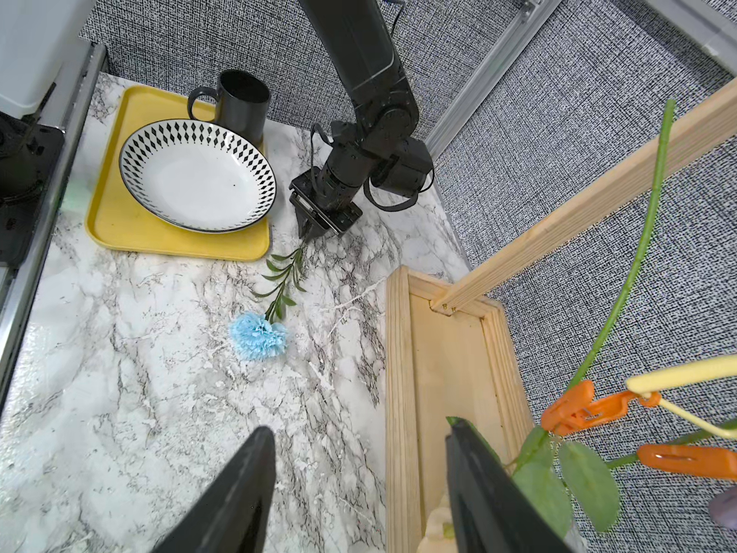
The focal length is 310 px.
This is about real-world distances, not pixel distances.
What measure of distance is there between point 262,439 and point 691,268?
0.60 meters

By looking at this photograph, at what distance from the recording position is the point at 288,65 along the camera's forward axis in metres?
0.64

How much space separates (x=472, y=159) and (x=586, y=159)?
275 millimetres

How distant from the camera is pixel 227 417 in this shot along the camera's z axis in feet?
1.17

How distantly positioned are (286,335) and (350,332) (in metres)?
0.10

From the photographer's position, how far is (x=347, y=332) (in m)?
0.49

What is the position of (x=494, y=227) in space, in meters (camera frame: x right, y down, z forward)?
(0.293, -0.106, 0.724)

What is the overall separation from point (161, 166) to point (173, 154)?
0.03 meters

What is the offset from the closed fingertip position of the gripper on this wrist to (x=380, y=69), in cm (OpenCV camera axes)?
(1.2, -22.6, 18.5)

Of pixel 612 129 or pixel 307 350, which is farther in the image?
pixel 612 129

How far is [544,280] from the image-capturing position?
2.037 ft

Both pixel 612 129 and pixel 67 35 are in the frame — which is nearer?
pixel 67 35

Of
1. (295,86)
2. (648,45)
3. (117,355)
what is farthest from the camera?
(295,86)

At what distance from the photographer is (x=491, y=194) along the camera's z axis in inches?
29.17

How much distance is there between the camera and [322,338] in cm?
46.5

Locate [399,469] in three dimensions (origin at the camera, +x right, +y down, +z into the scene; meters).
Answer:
(0.038, 0.226, 0.393)

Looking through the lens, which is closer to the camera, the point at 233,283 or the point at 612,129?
the point at 233,283

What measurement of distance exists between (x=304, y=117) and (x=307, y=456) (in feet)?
2.20

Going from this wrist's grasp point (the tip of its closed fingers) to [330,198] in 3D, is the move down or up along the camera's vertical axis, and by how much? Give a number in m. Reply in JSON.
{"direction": "up", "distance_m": 0.149}

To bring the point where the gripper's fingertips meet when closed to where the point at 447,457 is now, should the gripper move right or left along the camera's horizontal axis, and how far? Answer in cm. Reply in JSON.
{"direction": "right", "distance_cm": 2.5}

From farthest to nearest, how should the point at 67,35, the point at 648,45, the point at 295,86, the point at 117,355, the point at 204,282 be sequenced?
1. the point at 295,86
2. the point at 648,45
3. the point at 204,282
4. the point at 117,355
5. the point at 67,35

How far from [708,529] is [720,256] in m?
0.32

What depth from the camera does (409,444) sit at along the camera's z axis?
0.40 m

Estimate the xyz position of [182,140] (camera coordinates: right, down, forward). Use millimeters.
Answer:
(-300, -204, 487)

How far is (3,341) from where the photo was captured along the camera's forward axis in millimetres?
296

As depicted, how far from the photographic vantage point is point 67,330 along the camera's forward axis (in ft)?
1.06

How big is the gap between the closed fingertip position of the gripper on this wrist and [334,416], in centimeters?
34.9
